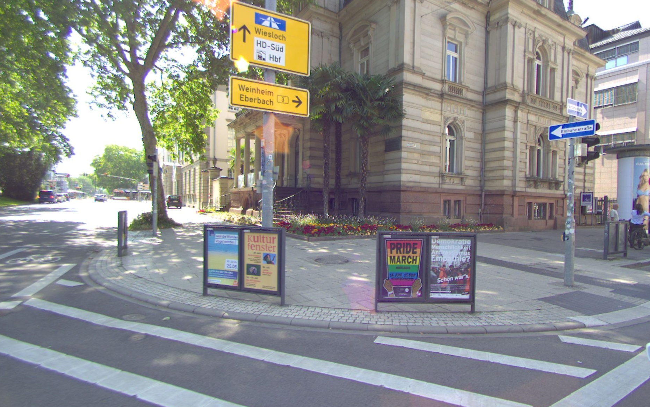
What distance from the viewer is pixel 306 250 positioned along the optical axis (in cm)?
931

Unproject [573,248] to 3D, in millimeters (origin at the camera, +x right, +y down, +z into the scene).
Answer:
(8610, 1495, 11766)

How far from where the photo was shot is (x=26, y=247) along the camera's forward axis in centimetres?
934

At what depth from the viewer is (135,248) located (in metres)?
9.43

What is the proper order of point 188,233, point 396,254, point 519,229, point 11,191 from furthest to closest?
point 11,191 > point 519,229 > point 188,233 > point 396,254

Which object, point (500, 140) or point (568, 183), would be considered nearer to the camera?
point (500, 140)

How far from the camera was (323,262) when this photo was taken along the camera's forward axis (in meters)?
7.73

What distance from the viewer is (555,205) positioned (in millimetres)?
21050

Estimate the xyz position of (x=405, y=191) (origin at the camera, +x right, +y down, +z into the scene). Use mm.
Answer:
(3791, -517, 16220)

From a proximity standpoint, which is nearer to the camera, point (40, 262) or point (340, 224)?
point (40, 262)

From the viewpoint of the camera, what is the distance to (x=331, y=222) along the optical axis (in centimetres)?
1354

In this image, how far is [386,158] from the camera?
16.8m

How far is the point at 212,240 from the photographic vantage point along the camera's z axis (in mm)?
5492

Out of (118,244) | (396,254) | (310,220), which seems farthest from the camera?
(310,220)

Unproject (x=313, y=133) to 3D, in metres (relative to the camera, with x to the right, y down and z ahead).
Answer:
(-0.66, -3.92, 20.17)

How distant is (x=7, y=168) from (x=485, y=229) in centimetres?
6262

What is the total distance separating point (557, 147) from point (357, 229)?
15.8 metres

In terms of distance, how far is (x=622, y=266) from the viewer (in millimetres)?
8752

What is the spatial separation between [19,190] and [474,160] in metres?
61.6

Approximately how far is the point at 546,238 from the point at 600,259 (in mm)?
4817

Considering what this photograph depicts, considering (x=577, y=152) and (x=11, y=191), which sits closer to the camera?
(x=577, y=152)

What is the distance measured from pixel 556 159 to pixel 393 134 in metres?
12.1

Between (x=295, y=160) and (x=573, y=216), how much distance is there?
20343 millimetres
